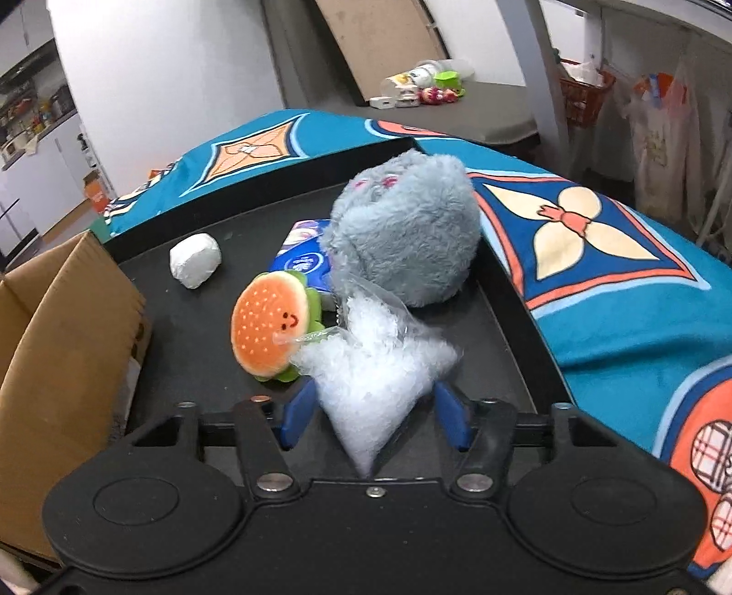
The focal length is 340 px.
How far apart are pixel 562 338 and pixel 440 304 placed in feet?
0.248

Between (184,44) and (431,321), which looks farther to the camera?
(184,44)

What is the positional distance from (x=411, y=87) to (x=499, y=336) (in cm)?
56.5

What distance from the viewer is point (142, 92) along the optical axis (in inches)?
37.05

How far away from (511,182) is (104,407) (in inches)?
13.46

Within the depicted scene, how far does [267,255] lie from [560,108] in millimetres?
446

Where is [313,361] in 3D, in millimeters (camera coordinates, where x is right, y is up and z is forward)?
(-26, -25, 136)

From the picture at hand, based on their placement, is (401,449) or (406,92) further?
(406,92)

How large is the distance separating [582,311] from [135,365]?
0.293 metres

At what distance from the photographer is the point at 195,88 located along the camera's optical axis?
3.565ft

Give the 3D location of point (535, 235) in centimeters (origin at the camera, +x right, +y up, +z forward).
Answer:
(11.6, 4.8, 22.6)

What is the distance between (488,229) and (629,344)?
0.417ft

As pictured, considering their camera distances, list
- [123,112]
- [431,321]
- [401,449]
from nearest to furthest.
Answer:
[401,449]
[431,321]
[123,112]

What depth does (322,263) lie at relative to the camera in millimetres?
204

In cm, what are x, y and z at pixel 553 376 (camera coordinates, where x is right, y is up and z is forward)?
(7.7, -3.3, 13.1)

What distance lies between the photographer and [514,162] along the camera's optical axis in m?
0.298

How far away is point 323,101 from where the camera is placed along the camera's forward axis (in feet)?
2.049

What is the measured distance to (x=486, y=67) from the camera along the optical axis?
2.235 ft

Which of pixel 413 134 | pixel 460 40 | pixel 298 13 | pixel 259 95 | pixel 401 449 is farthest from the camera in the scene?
pixel 259 95

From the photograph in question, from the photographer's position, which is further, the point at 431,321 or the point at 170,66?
the point at 170,66

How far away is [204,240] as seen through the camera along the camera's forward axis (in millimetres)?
241

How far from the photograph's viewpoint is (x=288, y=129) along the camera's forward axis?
46.4 cm

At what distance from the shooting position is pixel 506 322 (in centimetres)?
17.3
